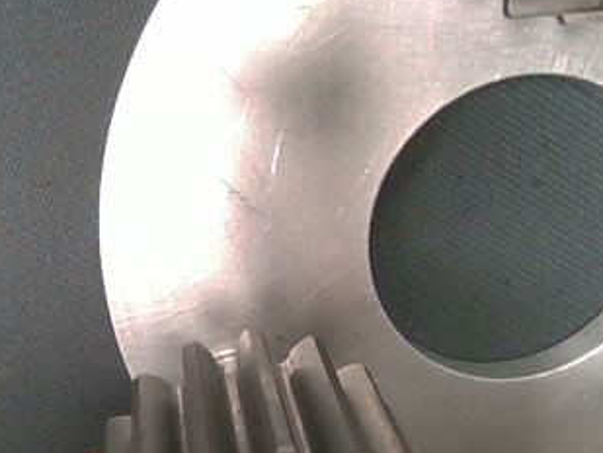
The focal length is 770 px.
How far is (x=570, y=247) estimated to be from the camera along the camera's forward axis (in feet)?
0.469

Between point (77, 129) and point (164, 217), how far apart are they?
0.021 meters

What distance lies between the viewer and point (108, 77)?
12.3 cm

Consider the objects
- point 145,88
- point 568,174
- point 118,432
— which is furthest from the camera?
point 568,174

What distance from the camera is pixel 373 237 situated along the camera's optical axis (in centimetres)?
13.6

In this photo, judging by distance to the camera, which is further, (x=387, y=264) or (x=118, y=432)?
(x=387, y=264)

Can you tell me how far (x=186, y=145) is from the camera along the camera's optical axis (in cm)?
12.1

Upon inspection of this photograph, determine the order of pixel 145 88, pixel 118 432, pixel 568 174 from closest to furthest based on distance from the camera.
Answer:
pixel 118 432 → pixel 145 88 → pixel 568 174

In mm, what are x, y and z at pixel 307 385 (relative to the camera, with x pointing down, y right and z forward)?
(20, 1, 94)

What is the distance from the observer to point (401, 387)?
0.137 meters

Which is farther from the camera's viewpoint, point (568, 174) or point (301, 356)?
point (568, 174)

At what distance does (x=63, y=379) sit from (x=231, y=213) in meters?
0.044

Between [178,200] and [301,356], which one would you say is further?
[178,200]

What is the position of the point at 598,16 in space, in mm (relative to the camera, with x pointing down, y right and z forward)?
(-28, 40, 115)

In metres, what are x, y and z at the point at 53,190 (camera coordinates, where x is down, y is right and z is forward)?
(-0.006, -0.042, 0.125)

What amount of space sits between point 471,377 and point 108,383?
65 mm

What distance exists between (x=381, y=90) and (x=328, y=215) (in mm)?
21

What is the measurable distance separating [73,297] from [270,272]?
1.37 inches

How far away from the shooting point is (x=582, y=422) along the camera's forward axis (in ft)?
0.475

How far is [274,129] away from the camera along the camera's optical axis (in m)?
0.123

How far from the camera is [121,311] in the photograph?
125mm

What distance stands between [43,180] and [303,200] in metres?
0.043

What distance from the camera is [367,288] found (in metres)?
0.132
